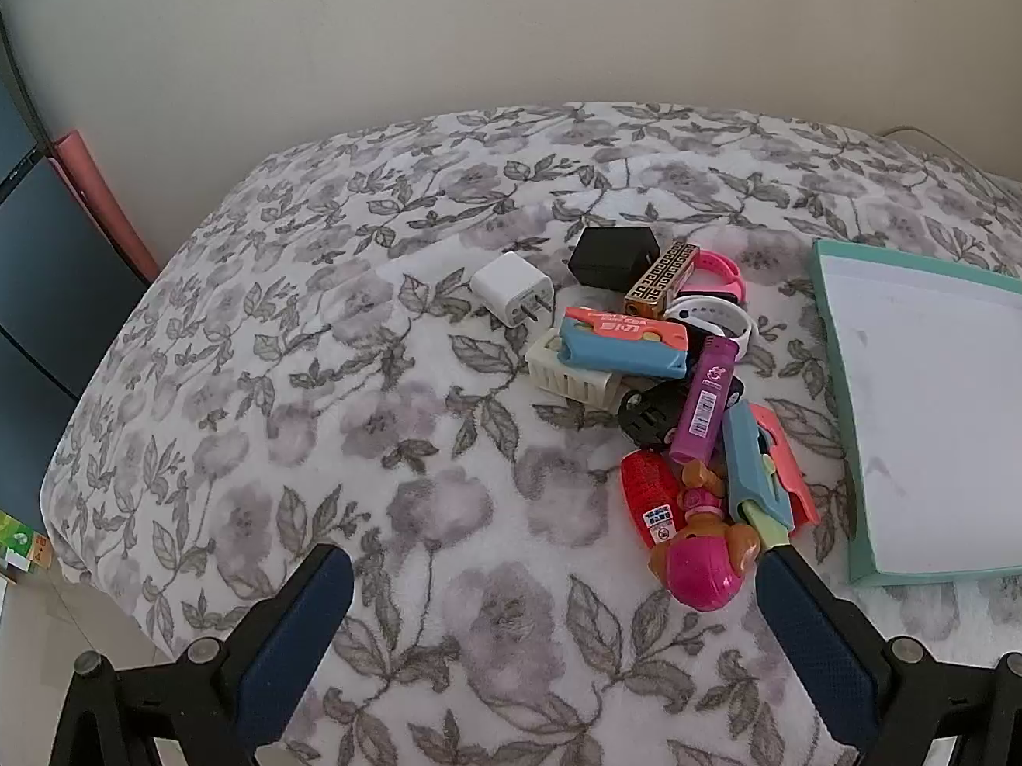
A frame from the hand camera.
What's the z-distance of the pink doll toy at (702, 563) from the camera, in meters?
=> 0.176 m
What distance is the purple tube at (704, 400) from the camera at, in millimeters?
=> 227 mm
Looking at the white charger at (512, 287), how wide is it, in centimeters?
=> 4.4 cm
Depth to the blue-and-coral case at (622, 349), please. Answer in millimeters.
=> 242 mm
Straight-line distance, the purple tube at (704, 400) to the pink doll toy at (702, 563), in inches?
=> 3.3 in
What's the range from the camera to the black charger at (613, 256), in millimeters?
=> 301 mm
